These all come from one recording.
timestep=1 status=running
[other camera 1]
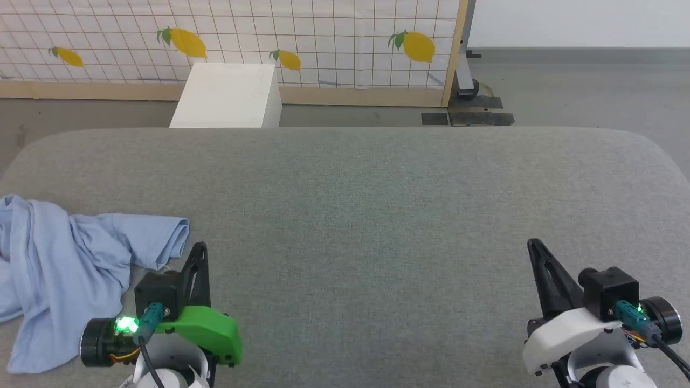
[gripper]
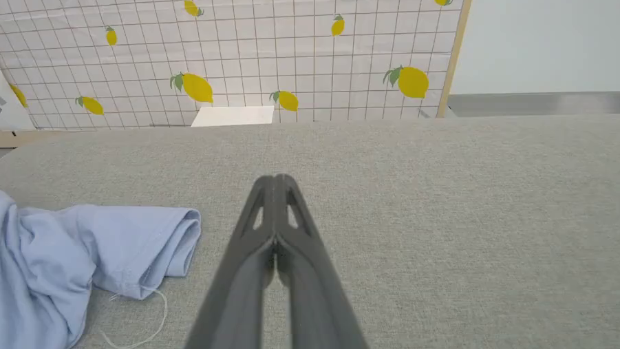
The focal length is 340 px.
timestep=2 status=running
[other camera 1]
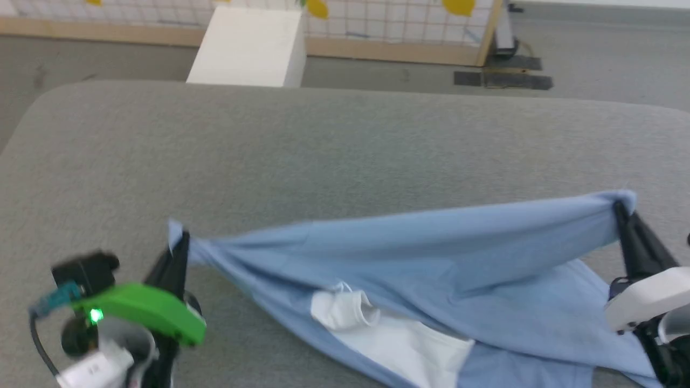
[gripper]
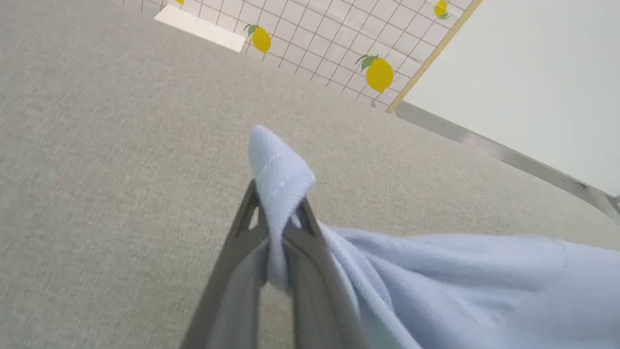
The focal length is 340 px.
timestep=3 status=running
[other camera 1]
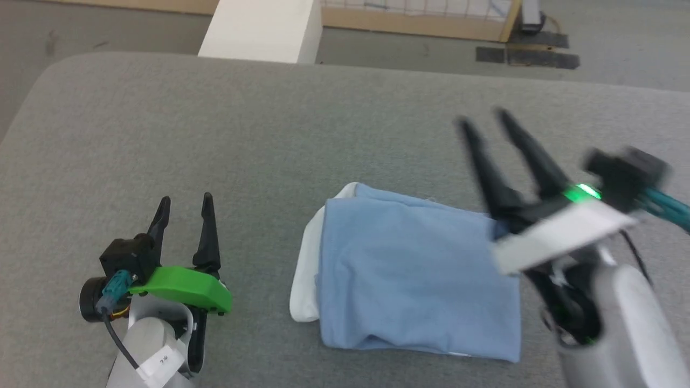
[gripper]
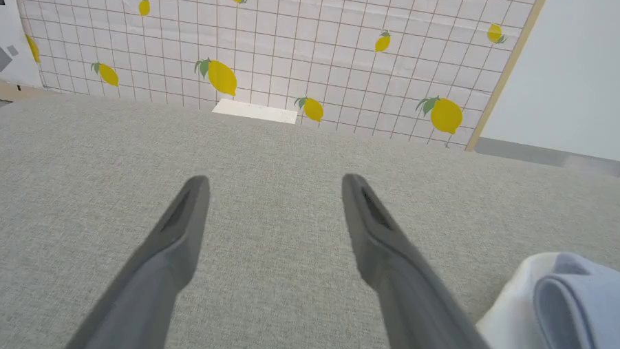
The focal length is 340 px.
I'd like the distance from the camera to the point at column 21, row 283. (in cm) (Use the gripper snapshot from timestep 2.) ~15 centimetres
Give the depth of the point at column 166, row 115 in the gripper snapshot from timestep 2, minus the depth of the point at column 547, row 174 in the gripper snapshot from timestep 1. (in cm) -9 centimetres
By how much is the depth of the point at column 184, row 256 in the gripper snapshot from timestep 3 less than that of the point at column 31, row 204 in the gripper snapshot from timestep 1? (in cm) 23 centimetres
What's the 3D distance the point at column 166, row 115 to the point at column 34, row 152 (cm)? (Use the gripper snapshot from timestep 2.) ~10 centimetres
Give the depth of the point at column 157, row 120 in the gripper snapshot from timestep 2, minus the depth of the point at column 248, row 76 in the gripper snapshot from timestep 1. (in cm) -64 centimetres
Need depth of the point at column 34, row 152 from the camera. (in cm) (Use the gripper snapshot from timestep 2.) ~19 centimetres
